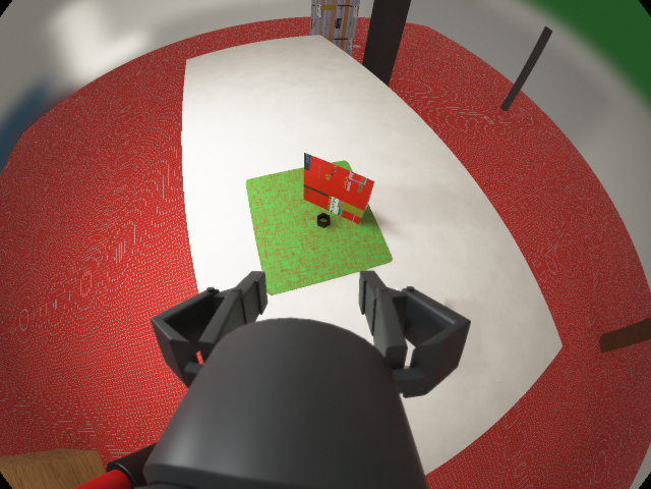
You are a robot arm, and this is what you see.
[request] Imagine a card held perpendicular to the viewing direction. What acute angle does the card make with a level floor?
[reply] about 26°
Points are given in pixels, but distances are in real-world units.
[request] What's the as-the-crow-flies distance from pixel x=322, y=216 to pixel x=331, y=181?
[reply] about 8.7 cm
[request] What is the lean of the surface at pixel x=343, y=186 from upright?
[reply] about 0°
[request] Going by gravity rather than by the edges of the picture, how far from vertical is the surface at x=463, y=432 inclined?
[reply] about 90°
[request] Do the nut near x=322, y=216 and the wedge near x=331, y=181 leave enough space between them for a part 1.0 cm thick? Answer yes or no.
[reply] yes
